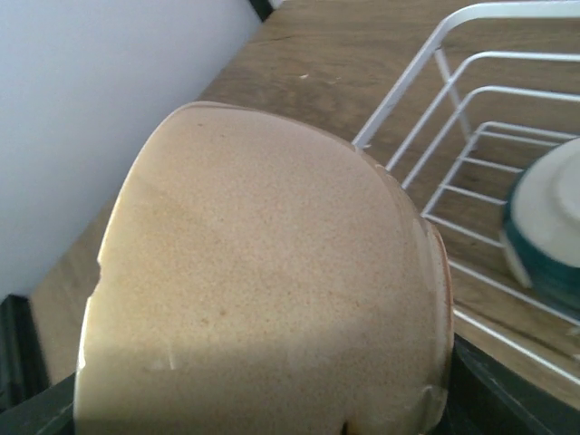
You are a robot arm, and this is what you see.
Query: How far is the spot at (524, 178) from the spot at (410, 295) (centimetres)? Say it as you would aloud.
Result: nineteen centimetres
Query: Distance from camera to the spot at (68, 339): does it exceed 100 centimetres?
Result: no
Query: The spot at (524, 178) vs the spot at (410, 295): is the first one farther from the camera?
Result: yes
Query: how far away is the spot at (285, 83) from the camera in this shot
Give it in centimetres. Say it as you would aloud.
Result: fifty-three centimetres
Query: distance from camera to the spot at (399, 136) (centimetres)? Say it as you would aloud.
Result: thirty-seven centimetres
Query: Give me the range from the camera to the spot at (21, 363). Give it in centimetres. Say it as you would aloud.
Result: forty-nine centimetres
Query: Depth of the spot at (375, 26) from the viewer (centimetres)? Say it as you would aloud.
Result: forty-nine centimetres
